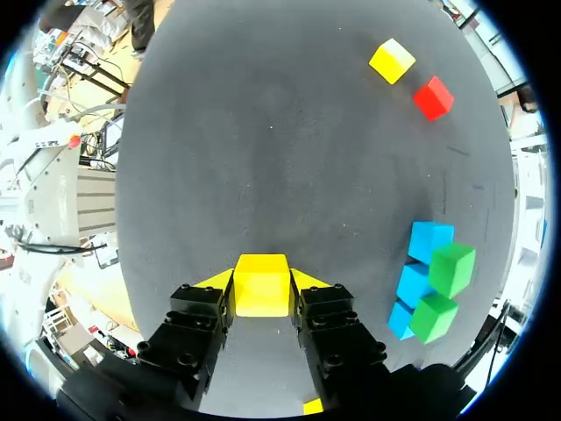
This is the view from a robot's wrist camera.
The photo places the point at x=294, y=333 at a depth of 13.4 centimetres.
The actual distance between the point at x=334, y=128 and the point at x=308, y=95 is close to 3.3 centimetres.
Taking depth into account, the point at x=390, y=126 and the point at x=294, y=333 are 19.5 centimetres apart.
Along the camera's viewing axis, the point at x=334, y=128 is 12.3 centimetres out.
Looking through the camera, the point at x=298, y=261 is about 13.1 centimetres away.
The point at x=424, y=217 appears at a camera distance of 11.9 centimetres.
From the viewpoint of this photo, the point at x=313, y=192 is 12.7 centimetres away.
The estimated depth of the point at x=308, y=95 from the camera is 12.3 centimetres.
